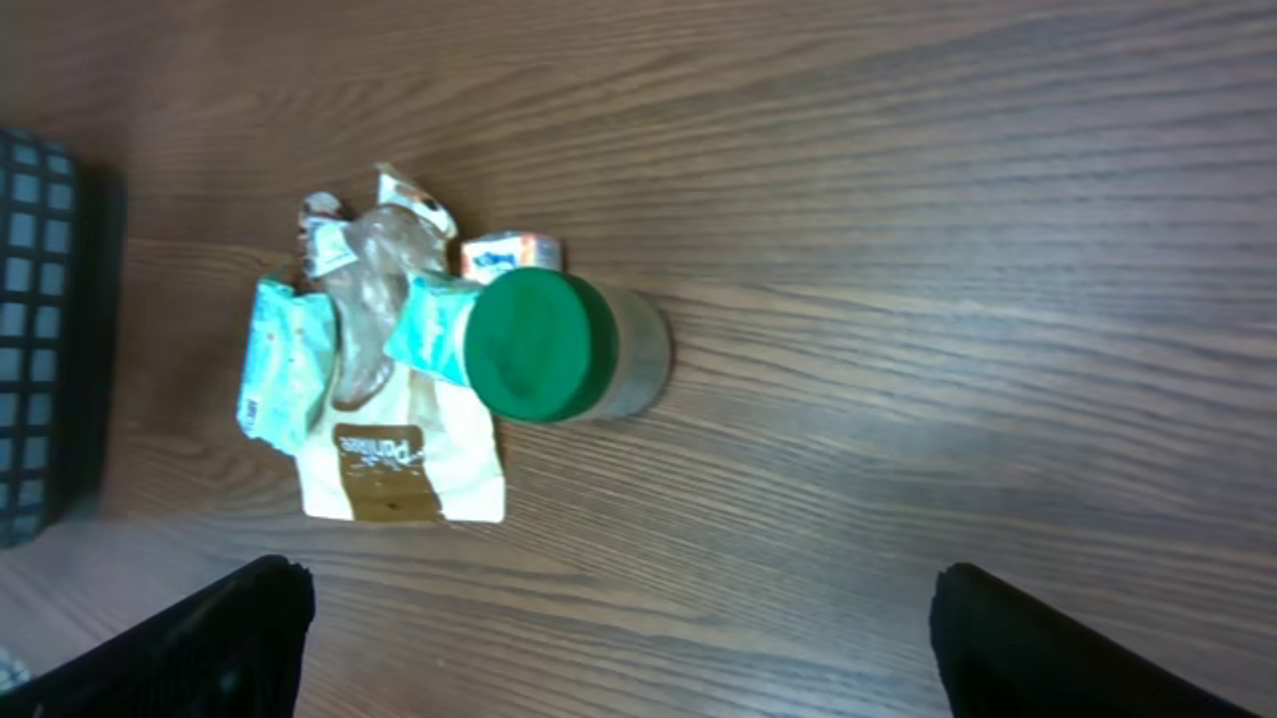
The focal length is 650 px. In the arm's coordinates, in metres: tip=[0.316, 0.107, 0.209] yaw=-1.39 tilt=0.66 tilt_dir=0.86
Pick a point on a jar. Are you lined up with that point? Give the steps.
Jar: pixel (565, 336)
Going straight down, the gripper lands at: (847, 463)
Error right in the image: about -0.097 m
Error up in the image: about 0.054 m
Image right, in the arm's axes = (cos(yaw), sin(yaw)) = (cos(-1.39), sin(-1.39)) = (0.180, -0.984)
Image up, in the arm's axes = (-sin(yaw), cos(yaw)) = (0.984, 0.180)
Move = error right * image right + error up * image up = -0.097 * (0.180, -0.984) + 0.054 * (0.984, 0.180) = (0.036, 0.105) m
Goal = tip + move = (0.316, 0.107) + (0.036, 0.105) = (0.352, 0.212) m
Distance to move = sqrt(0.036^2 + 0.105^2) = 0.111 m
Lined up (within 0.02 m)? 0.111 >= 0.02, so no
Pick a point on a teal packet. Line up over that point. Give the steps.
Teal packet: pixel (294, 320)
Going straight down, the gripper lands at: (847, 463)
Error right in the image: about -0.334 m
Error up in the image: about 0.078 m
Image right, in the arm's axes = (cos(yaw), sin(yaw)) = (cos(-1.39), sin(-1.39)) = (0.180, -0.984)
Image up, in the arm's axes = (-sin(yaw), cos(yaw)) = (0.984, 0.180)
Move = error right * image right + error up * image up = -0.334 * (0.180, -0.984) + 0.078 * (0.984, 0.180) = (0.017, 0.343) m
Goal = tip + move = (0.316, 0.107) + (0.017, 0.343) = (0.333, 0.450) m
Distance to move = sqrt(0.017^2 + 0.343^2) = 0.343 m
Lined up before moving (within 0.02 m)? 0.343 >= 0.02, so no
